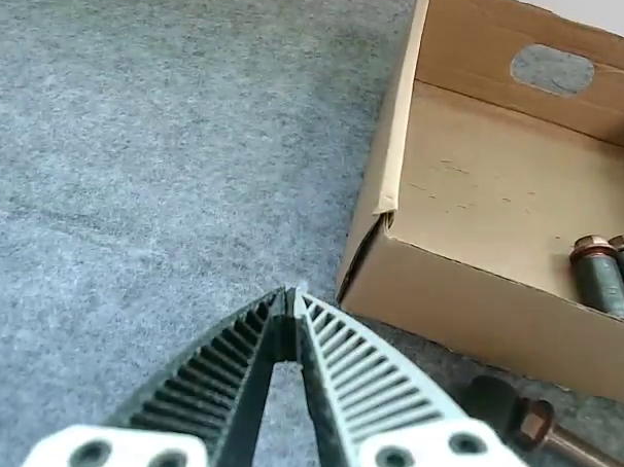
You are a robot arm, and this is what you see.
The camera is separated from pixel (407, 207) by 8.8 in.
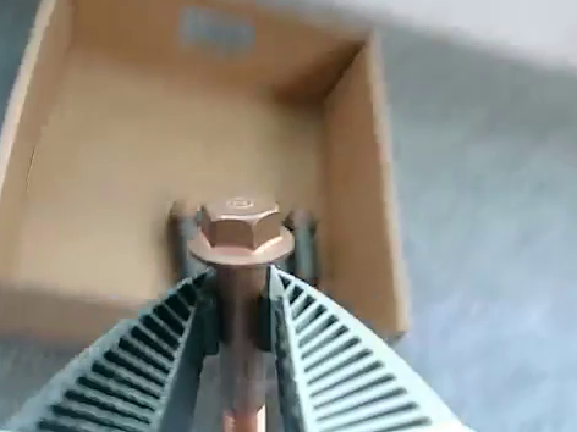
The camera is separated from pixel (357, 23) by 17.9 in.
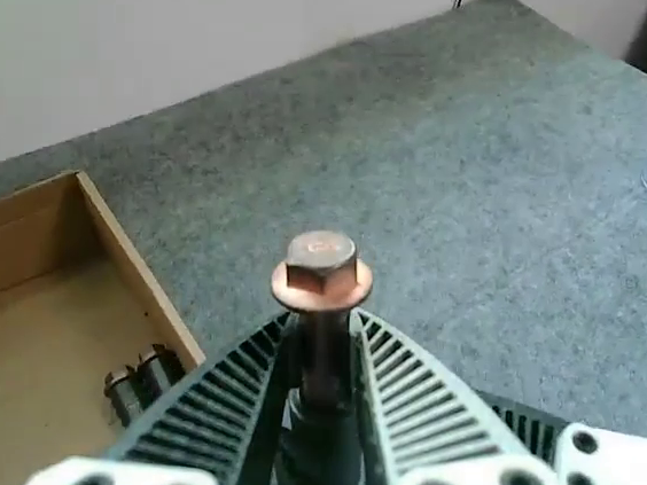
The camera is separated from pixel (302, 116) by 16.0 in.
